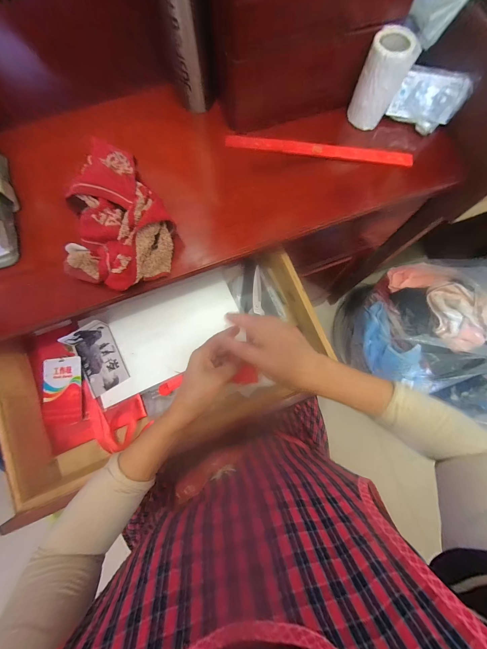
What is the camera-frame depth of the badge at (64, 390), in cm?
43.0
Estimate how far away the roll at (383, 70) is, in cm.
38.7
